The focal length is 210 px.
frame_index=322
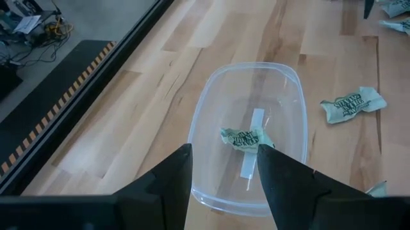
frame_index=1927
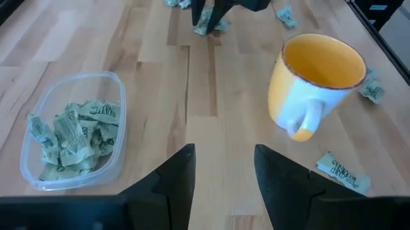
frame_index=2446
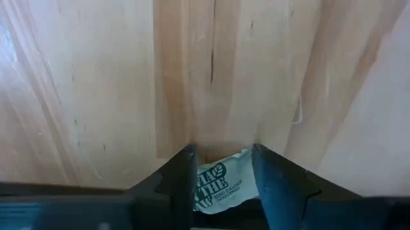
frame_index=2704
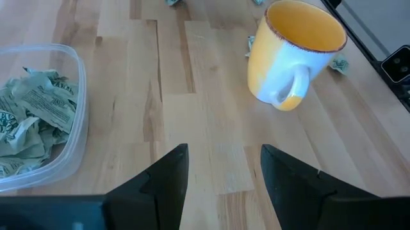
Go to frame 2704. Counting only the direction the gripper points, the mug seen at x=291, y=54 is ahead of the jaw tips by 10.5 centimetres.
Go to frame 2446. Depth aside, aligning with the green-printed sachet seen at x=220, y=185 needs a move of 0.2 centimetres left and 2.3 centimetres down.
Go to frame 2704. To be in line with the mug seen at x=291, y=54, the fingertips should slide 6.9 centimetres right.
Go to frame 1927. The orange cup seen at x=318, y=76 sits 26.7 centimetres from the camera.
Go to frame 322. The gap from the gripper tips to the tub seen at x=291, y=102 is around 15.8 centimetres.
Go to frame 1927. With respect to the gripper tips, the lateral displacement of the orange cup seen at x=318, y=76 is 13.3 centimetres right.
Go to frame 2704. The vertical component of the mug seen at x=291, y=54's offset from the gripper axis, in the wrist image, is 4.4 centimetres up.
